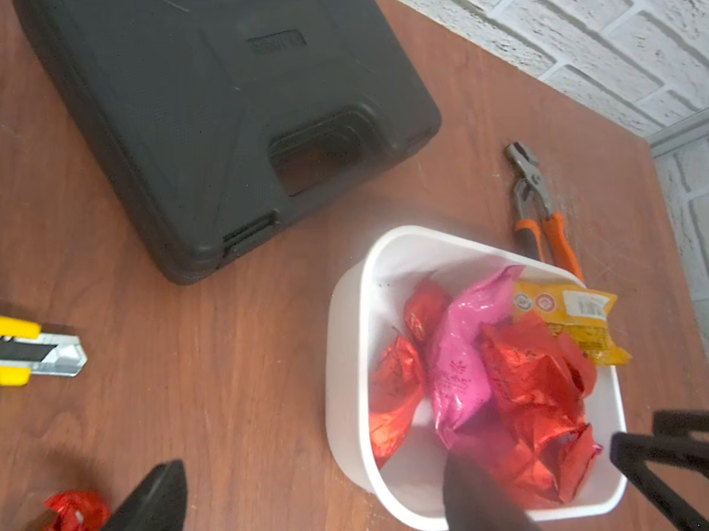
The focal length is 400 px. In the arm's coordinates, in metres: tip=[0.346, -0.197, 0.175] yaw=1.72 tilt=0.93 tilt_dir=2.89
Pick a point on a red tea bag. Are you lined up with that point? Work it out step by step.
Red tea bag: at (397, 385)
Going straight down, the gripper lands at: (187, 432)
Offset right in the picture ≈ 0.131 m
Offset up in the picture ≈ 0.026 m
Picture right, in the arm's axes = (cos(yaw), sin(yaw)) = (cos(1.72), sin(1.72)) = (-0.149, 0.989)
Picture up, in the arm's axes = (-sin(yaw), cos(yaw)) = (-0.989, -0.149)
Move = offset right * picture right + offset up * picture up = 0.131 * (-0.149, 0.989) + 0.026 * (-0.989, -0.149) = (-0.045, 0.126) m
Goal = tip + move = (0.346, -0.197) + (-0.045, 0.126) = (0.301, -0.071) m
Length of the move = sqrt((-0.045)^2 + 0.126^2) = 0.134 m
Lined up (within 0.02 m)? 0.134 >= 0.02, so no
